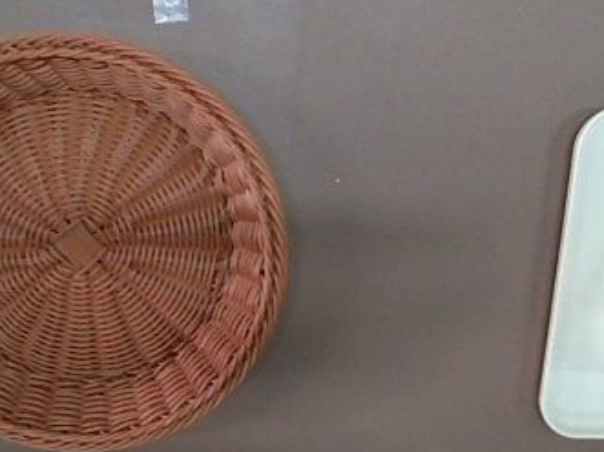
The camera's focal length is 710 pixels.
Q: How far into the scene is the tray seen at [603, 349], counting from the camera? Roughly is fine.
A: Maybe 58 cm.
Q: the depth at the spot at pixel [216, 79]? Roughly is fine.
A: 51 cm or so.
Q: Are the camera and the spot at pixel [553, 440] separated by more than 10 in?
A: Yes.
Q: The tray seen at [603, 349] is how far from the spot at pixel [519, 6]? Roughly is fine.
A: Estimated: 27 cm.
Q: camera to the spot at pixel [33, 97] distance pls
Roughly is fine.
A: I'd say 48 cm.
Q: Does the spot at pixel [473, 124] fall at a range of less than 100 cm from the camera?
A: Yes.
